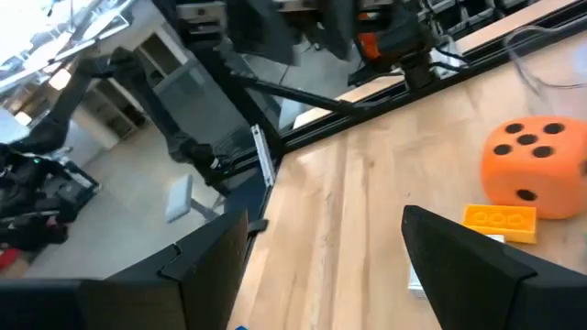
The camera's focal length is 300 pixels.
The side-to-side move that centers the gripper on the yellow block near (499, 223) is 204 millimeters to the right.
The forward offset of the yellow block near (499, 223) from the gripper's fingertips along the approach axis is 172 millimeters.
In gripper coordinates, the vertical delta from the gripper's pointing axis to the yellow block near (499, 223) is 109 millimeters down.
